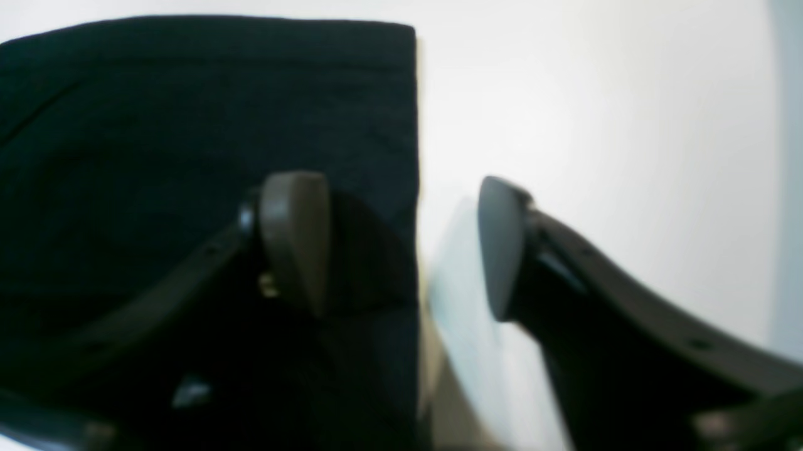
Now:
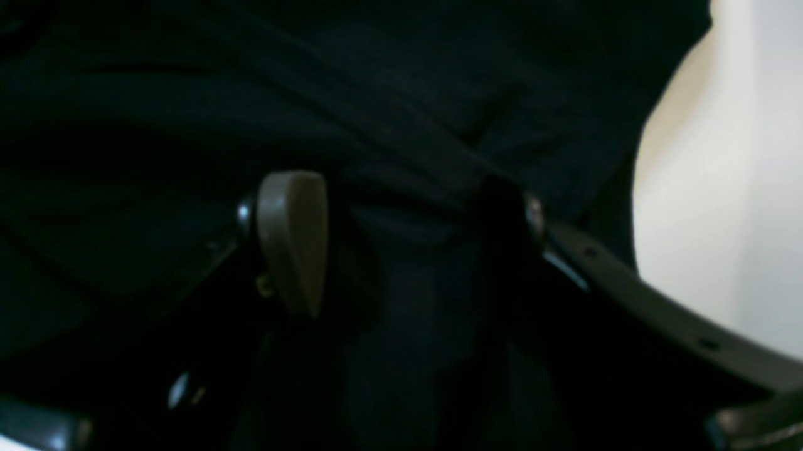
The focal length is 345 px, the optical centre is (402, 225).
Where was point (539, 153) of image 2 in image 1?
out of view
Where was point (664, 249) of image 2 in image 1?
out of view
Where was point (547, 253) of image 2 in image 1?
on the gripper
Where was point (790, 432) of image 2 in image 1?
on the gripper
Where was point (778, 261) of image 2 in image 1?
out of view
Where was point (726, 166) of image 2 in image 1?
out of view
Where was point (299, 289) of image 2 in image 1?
on the gripper
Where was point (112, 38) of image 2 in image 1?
out of view
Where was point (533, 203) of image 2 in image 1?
on the gripper
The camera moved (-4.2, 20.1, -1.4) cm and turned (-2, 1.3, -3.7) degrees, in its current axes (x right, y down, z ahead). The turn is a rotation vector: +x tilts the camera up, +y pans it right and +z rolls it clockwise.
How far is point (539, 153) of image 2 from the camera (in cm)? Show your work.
In image 1: out of view, so can't triangulate
Estimated depth ≈ 12.2 cm
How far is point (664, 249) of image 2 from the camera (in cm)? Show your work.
In image 1: out of view, so can't triangulate
Estimated depth ≈ 12.2 cm
